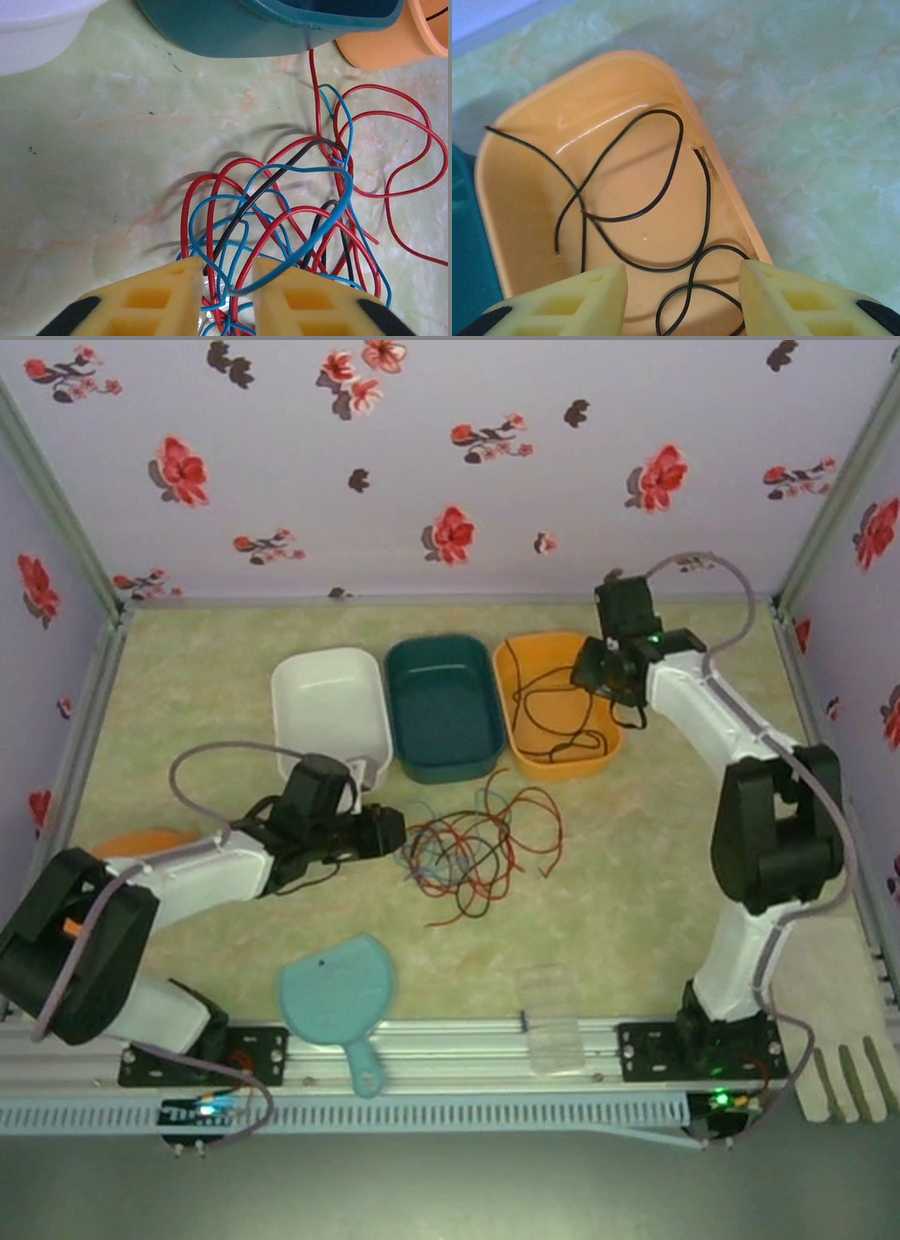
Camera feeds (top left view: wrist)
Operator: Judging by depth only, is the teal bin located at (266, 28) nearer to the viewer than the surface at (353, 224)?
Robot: Yep
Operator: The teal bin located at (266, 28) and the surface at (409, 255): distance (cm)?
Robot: ~28.0 cm
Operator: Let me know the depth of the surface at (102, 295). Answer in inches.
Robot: Approximately 2.6 in.
